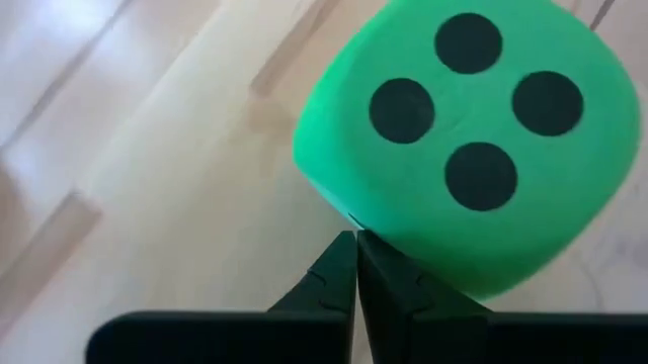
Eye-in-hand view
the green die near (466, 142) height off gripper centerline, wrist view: Up: 1.5 inches.
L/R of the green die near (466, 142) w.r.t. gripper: Right.
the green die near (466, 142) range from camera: 3.2 inches.
